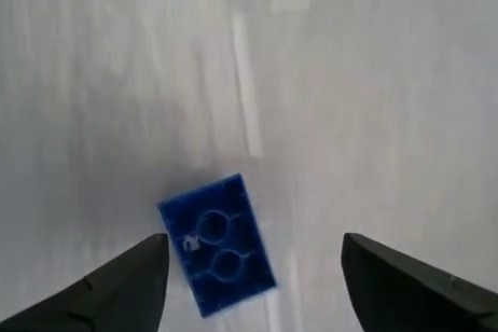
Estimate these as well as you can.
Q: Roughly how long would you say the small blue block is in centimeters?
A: 4.9
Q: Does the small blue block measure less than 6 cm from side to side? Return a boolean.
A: True
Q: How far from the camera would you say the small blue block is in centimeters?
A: 13.6
